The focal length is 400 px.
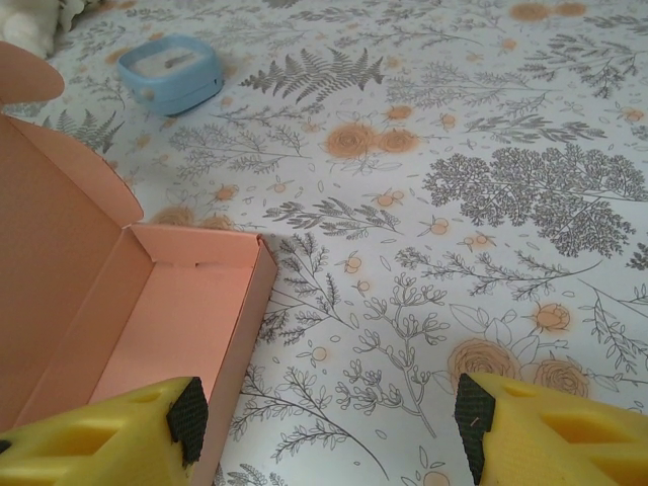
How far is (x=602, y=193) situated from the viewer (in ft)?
0.927

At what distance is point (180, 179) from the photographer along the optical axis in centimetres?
36.1

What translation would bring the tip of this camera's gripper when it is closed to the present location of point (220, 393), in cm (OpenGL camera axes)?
(-5.9, -4.7, -12.2)

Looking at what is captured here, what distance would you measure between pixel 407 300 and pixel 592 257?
0.409 ft

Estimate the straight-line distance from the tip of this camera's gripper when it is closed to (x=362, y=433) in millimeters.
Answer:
145

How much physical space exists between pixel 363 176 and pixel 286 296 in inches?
4.76

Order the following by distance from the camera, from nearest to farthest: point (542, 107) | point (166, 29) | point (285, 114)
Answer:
point (542, 107) → point (285, 114) → point (166, 29)

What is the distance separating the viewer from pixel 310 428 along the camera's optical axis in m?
0.224

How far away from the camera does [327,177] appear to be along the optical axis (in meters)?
0.333

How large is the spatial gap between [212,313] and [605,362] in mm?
242

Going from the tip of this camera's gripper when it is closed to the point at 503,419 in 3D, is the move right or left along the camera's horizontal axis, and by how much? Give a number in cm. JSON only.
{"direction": "right", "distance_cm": 3.1}

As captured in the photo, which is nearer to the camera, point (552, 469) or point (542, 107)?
point (552, 469)

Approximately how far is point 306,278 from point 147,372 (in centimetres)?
11.9

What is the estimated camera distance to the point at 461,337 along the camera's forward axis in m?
0.241

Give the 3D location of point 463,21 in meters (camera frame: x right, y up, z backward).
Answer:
(0.152, 0.247, -0.437)

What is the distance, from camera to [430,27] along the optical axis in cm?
44.0

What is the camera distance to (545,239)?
26.9 cm

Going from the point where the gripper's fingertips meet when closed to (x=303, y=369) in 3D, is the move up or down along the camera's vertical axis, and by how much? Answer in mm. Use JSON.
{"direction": "down", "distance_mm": 43}

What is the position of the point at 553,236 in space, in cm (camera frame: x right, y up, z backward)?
(15.6, 0.4, -27.0)

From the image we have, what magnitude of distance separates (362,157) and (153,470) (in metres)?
0.302

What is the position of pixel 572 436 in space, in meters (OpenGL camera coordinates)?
(0.045, -0.036, -0.072)

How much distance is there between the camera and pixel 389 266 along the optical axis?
27.6 centimetres

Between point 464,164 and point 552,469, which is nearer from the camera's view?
point 552,469

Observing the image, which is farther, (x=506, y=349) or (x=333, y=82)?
(x=333, y=82)

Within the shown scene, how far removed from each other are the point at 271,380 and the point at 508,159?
24.5 centimetres

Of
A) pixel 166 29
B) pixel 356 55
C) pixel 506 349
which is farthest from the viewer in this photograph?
pixel 166 29

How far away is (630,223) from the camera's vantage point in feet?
0.873
